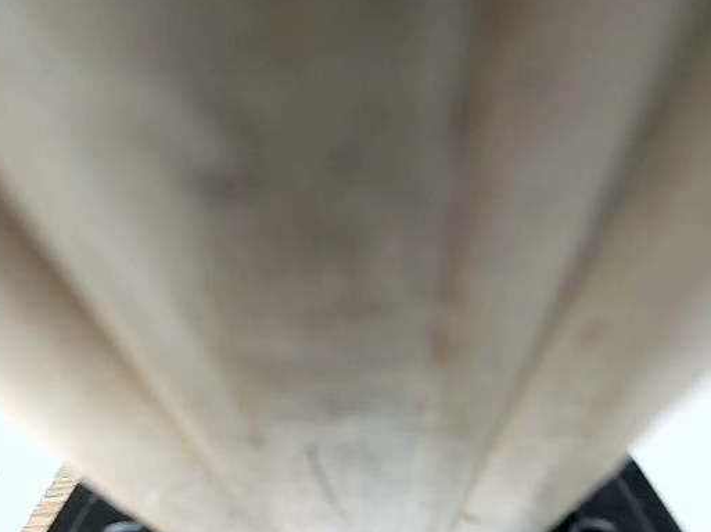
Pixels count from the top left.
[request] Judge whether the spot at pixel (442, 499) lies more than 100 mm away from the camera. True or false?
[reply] false
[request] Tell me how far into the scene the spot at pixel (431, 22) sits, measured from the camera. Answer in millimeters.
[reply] about 35 mm
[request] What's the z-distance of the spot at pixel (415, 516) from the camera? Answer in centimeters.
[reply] about 5.9 cm
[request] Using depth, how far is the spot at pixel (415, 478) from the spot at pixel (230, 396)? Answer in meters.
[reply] about 0.028 m
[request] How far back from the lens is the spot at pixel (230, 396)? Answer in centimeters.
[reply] about 4.9 cm
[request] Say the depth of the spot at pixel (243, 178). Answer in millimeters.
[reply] about 39 mm
